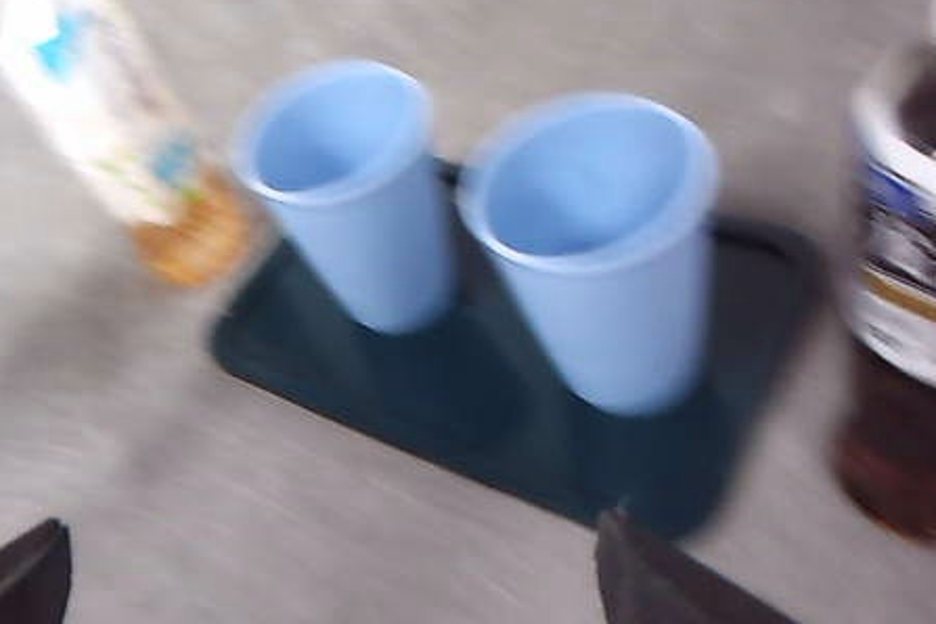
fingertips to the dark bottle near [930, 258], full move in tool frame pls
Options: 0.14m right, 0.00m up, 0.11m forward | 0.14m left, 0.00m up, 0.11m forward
0.14m right, 0.00m up, 0.11m forward
